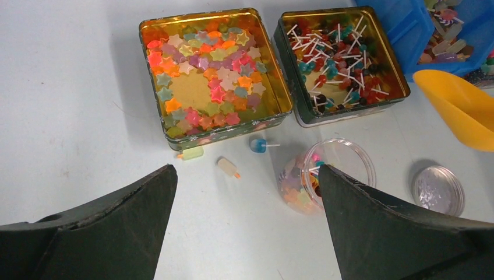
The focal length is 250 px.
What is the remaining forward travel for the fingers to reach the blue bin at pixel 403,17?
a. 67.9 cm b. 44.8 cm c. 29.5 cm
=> c.
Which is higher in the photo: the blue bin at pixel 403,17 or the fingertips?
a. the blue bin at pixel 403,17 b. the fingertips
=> a.
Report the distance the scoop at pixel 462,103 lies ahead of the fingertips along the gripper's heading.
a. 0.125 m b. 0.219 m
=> a.
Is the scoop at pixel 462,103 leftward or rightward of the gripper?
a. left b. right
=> b.
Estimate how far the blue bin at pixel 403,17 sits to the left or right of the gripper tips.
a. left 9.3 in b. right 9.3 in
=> b.
